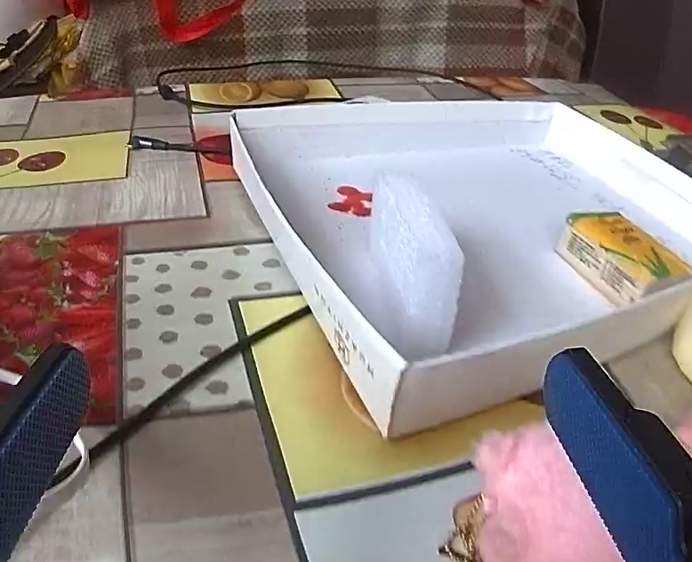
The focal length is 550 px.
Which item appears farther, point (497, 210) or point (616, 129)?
point (616, 129)

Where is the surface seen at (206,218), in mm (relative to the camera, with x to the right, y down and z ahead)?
(-85, -37, 326)

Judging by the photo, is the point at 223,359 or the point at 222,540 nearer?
the point at 222,540

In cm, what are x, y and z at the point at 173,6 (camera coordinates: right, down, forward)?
(-20.3, -32.0, 56.4)

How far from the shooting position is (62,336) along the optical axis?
226 mm

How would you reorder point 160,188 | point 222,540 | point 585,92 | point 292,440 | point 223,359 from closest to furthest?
point 222,540, point 292,440, point 223,359, point 160,188, point 585,92

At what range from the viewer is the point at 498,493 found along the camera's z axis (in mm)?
150

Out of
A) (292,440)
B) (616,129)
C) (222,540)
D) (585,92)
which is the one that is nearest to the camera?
(222,540)

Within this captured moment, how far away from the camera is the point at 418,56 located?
699mm

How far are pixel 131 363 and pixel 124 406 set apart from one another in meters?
0.03

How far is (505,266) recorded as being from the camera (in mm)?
300

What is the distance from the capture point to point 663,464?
7.1 cm

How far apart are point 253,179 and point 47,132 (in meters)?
0.26

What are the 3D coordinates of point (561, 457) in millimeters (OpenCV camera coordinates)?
(65, 55, 151)

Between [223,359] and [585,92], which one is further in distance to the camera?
[585,92]

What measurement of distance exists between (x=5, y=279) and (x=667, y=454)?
29.3cm

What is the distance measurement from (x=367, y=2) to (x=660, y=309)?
576mm

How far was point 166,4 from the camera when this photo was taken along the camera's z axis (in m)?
0.56

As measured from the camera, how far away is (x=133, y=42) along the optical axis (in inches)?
23.77

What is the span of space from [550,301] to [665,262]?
0.229ft

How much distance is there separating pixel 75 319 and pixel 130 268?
0.157 feet

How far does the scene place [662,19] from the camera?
0.76m

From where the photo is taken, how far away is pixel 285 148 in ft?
1.24
